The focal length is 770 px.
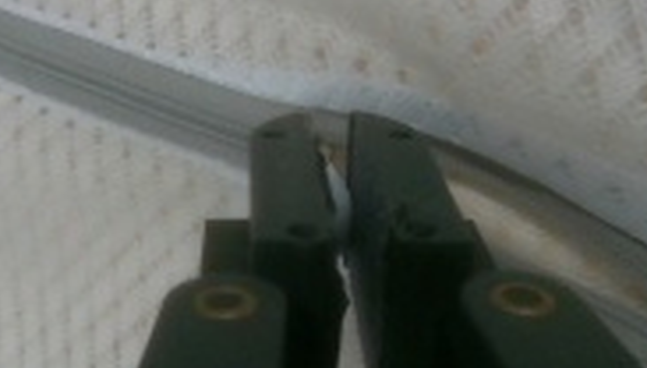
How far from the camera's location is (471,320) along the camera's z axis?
70 mm

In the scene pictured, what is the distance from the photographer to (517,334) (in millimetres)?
68

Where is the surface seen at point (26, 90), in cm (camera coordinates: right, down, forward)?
(-6.6, -2.1, 16.6)

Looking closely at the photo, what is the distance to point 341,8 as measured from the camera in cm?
13.5

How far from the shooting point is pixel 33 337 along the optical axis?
162 millimetres

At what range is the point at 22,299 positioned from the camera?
0.537 feet

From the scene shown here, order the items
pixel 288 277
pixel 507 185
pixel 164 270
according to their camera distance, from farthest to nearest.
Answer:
pixel 164 270
pixel 507 185
pixel 288 277

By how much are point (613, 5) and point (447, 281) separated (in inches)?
2.00

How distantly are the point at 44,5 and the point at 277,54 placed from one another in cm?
6.1

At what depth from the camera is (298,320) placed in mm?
79

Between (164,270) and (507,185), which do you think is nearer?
(507,185)

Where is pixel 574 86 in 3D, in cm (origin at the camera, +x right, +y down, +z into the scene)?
(3.9, -1.5, 12.2)

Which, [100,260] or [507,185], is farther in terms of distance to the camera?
[100,260]

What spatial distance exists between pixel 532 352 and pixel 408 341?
0.051 ft

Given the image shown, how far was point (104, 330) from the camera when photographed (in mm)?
155

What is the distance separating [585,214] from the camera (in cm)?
11.4

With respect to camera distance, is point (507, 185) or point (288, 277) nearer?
point (288, 277)

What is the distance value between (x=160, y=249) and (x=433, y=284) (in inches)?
3.36

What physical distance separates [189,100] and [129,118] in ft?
0.051

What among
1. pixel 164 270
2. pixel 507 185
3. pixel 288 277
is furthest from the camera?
pixel 164 270

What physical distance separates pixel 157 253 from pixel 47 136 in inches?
1.49

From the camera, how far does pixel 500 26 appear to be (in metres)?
0.121

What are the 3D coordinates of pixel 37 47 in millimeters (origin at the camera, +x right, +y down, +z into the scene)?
(-64, -31, 166)
